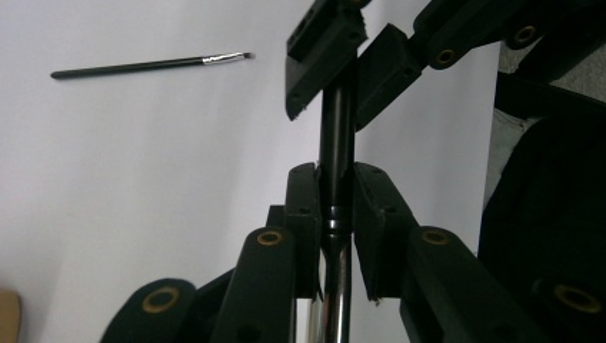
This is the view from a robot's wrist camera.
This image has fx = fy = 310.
The distance from the camera to point column 286, row 170 is 8.6 inches.
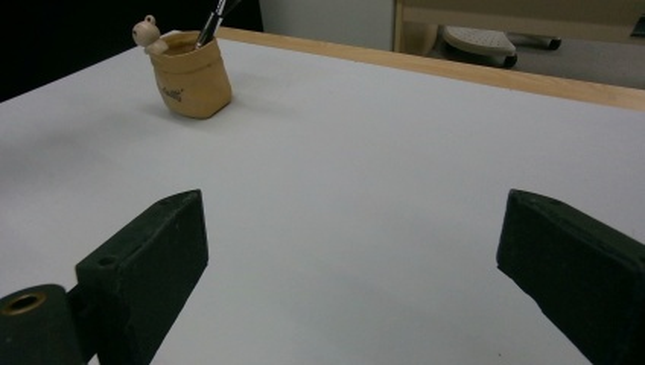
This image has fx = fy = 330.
The distance from the camera to point column 501, row 50 is 64.8 inches.
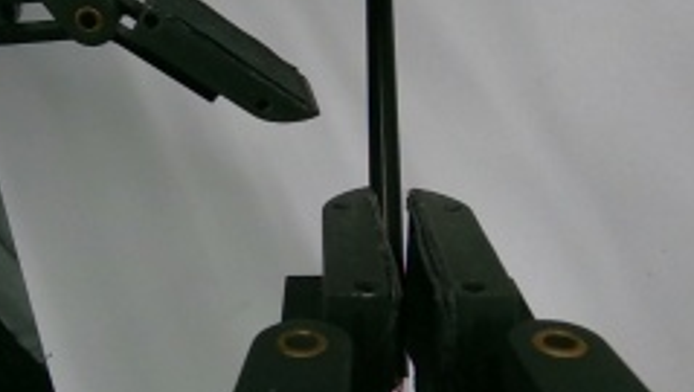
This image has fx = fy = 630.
The distance from the camera to point column 454, row 187 is 8.8 inches.
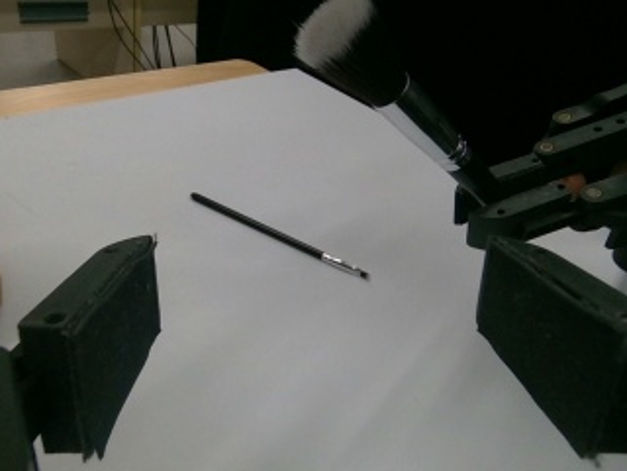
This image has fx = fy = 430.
The distance from the camera to point column 430, row 371 is 10.3 inches.
